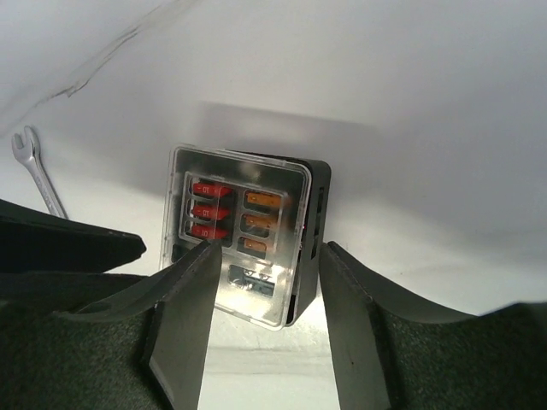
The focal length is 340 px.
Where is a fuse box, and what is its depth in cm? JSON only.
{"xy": [259, 204], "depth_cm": 17.4}
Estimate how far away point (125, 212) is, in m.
0.27
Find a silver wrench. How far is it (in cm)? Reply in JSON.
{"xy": [26, 145], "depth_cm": 31.0}
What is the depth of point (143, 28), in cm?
23.8
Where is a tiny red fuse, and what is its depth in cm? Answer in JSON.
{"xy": [202, 211], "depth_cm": 19.0}
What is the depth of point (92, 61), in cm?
26.6
